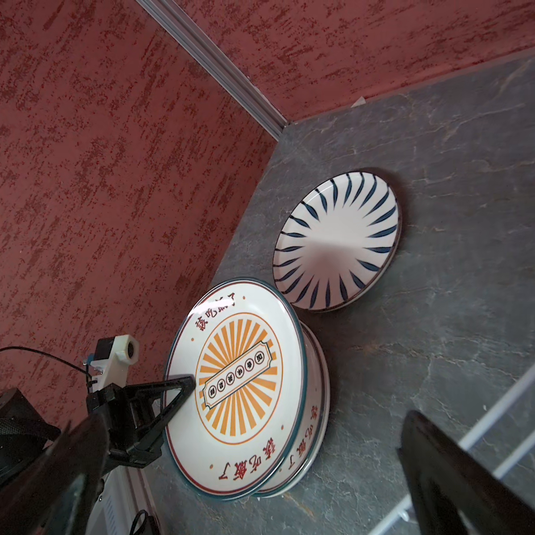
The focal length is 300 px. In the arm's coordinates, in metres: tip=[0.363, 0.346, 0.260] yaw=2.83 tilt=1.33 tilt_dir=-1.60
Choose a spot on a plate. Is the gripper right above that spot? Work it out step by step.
Plate: pixel (335, 248)
Where the gripper would land: (492, 496)
Offset right in the image ~ -0.059 m
Offset up in the image ~ 0.265 m
Image right, in the arm's axes = (cos(yaw), sin(yaw)) = (cos(2.83), sin(2.83)) = (-0.952, 0.307)
Image up, in the arm's axes = (-sin(yaw), cos(yaw)) = (-0.307, -0.952)
Move = offset right * image right + offset up * image up = -0.059 * (-0.952, 0.307) + 0.265 * (-0.307, -0.952) = (-0.025, -0.270) m
Goal = tip + move = (0.363, 0.346) + (-0.025, -0.270) = (0.338, 0.076) m
Length of the move = sqrt((-0.025)**2 + (-0.270)**2) = 0.271 m
Lined up (within 0.02 m)? 0.271 >= 0.02, so no
